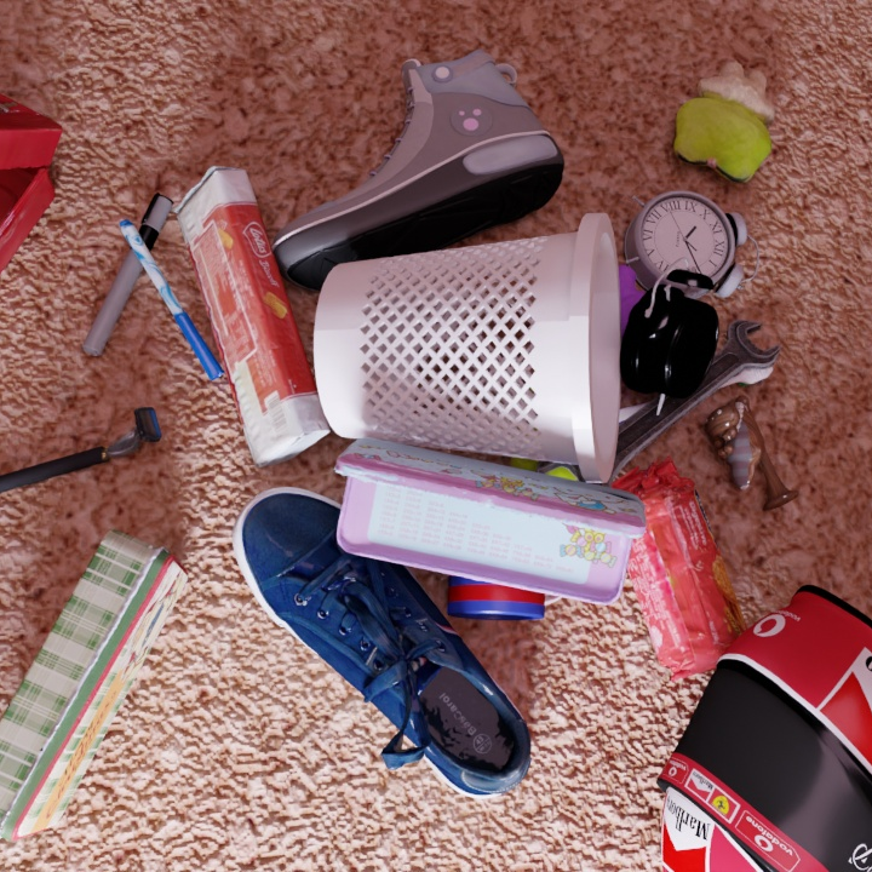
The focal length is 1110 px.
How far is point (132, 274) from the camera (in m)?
0.871
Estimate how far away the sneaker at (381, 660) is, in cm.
80.7
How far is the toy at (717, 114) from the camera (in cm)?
100.8
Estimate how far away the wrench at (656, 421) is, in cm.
91.7
